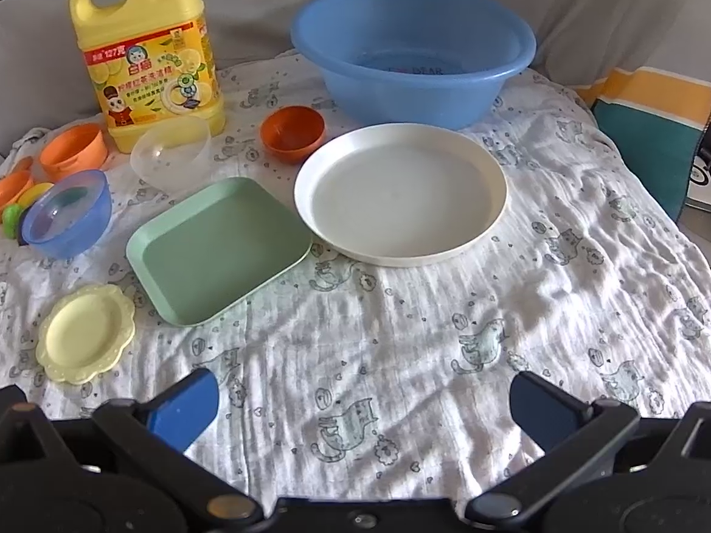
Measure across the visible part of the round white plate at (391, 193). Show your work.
Real size ≈ 18.9 cm
Edge pixels: (294, 195), (506, 195)
Size in the image = 506 - 294 = 212 px
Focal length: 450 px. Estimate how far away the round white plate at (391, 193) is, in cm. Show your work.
Distance = focal length · real size / size in the image = 450 · 18.9 / 212 = 40.1 cm
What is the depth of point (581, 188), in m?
0.40
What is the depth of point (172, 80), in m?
0.44
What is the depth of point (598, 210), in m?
0.39
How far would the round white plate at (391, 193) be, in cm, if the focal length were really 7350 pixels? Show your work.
Distance = focal length · real size / size in the image = 7350 · 18.9 / 212 = 655.3 cm
